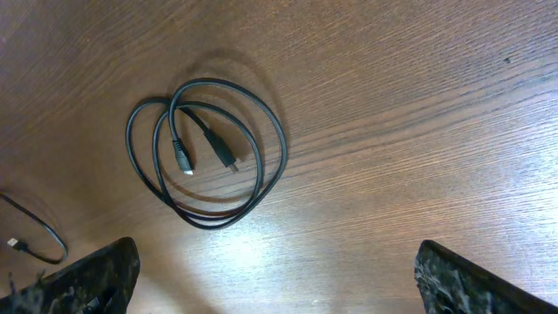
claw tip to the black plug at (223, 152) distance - 202 millimetres
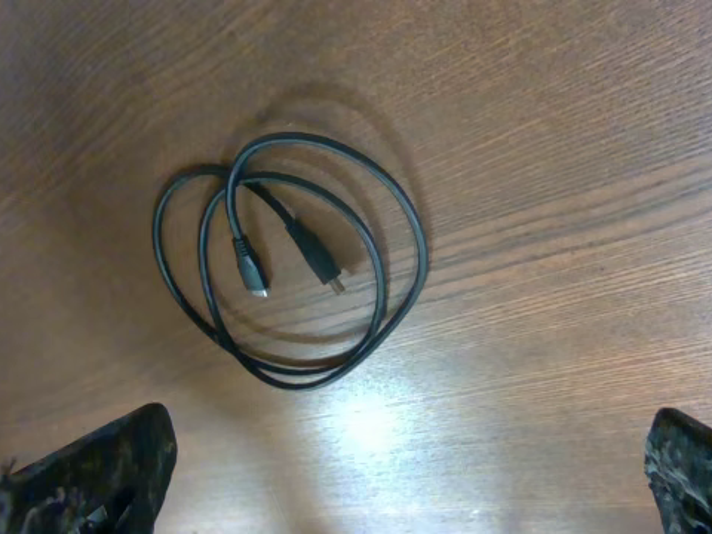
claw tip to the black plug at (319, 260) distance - 202 millimetres
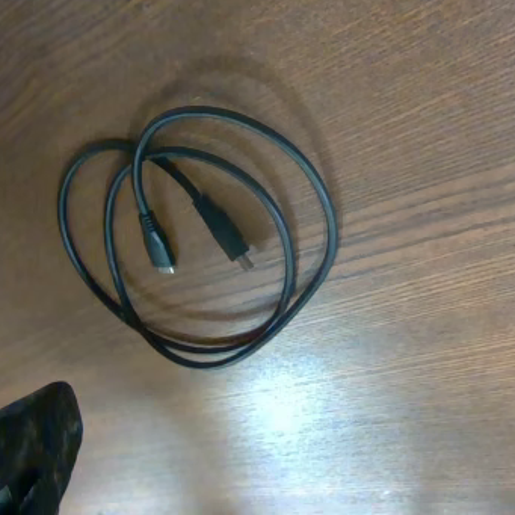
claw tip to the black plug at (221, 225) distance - 203 millimetres
